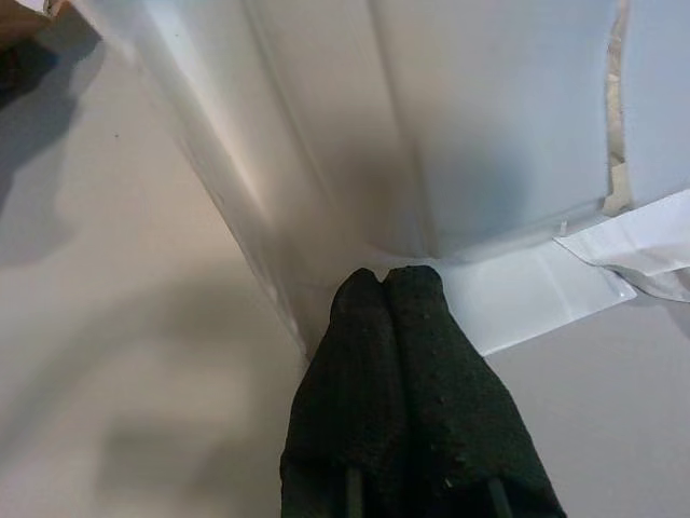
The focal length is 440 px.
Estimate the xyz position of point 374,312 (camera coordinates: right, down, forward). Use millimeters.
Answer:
(5, 9, 74)

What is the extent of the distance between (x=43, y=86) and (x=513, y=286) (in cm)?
21.1

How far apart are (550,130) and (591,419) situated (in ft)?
0.187

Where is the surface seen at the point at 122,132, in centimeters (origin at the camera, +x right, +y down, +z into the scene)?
(-8.5, -4.9, 16.4)

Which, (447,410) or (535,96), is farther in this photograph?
(535,96)

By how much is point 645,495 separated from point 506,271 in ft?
0.170

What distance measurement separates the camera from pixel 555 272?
108mm

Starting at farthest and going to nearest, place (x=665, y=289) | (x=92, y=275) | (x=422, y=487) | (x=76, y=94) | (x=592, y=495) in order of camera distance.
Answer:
(x=76, y=94) → (x=92, y=275) → (x=665, y=289) → (x=592, y=495) → (x=422, y=487)

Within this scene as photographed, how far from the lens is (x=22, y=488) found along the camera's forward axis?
0.099 m

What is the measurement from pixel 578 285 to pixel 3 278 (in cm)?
16.5

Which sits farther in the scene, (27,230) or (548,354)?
(27,230)

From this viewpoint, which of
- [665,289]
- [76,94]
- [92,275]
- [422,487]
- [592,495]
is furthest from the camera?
[76,94]

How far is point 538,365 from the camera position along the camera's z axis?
0.094 m

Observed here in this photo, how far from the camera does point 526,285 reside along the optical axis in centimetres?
10.7

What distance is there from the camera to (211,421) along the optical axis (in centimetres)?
9.8

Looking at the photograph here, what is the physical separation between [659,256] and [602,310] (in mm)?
20

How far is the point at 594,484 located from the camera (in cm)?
7.8

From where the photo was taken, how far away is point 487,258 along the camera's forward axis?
109 mm

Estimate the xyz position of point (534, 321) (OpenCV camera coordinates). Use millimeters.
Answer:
(45, 14, 104)

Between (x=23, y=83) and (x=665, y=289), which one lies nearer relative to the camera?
(x=665, y=289)

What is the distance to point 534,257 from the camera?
11.0cm

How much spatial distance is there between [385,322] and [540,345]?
0.151 feet

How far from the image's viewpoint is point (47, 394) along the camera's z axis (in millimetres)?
111
